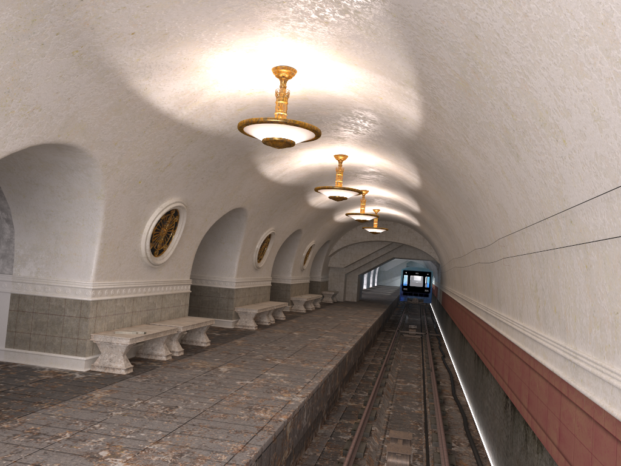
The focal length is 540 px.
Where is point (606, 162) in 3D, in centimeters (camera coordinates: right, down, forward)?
(150, -35, 272)

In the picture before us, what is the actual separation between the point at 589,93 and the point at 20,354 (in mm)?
7833

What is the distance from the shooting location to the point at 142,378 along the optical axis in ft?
23.8

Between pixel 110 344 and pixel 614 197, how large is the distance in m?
6.67

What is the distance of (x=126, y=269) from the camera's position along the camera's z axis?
27.4ft

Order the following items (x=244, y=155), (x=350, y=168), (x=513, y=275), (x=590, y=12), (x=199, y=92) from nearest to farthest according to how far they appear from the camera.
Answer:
(x=590, y=12) < (x=513, y=275) < (x=199, y=92) < (x=244, y=155) < (x=350, y=168)

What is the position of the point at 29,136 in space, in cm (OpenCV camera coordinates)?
(-287, -99, 548)

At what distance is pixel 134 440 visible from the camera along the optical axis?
190 inches

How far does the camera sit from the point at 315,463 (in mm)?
7395

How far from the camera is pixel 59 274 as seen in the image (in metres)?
7.63

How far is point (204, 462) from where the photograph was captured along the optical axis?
4.45 metres

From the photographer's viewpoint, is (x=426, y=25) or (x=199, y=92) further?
(x=199, y=92)

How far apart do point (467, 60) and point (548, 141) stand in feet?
2.92

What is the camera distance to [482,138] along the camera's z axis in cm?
500

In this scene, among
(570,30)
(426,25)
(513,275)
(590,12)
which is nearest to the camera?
(590,12)

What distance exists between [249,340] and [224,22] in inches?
301

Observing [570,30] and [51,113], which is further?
[51,113]

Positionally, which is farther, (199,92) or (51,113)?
(199,92)

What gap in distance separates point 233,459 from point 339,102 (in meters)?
4.87

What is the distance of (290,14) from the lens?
4.99 m

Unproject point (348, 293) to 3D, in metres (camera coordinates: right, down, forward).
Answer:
(1.96, 3.15, 27.82)

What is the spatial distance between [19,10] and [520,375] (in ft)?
19.2

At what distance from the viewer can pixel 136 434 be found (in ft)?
16.4
